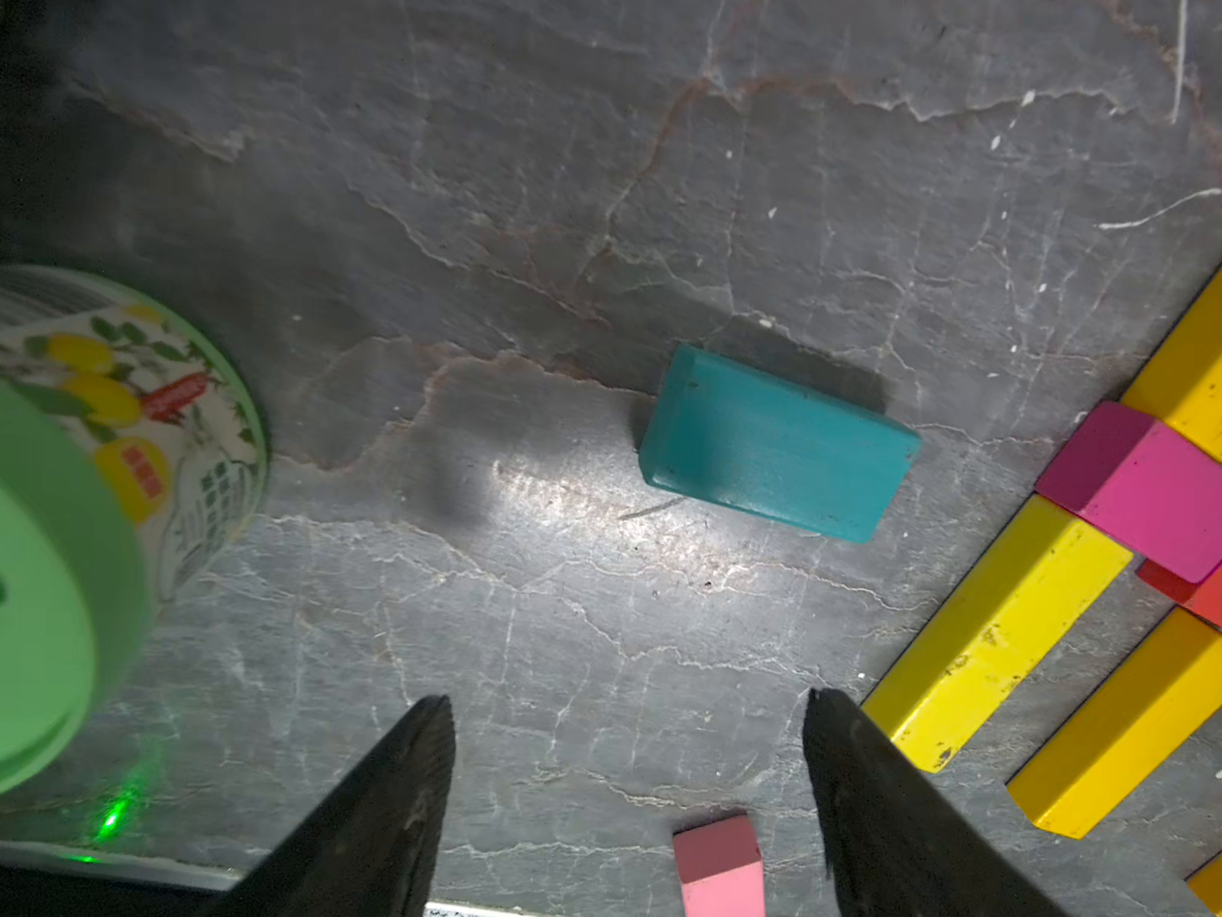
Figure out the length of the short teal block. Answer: 2.5 in
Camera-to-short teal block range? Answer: 4.6 in
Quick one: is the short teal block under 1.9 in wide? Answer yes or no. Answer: yes
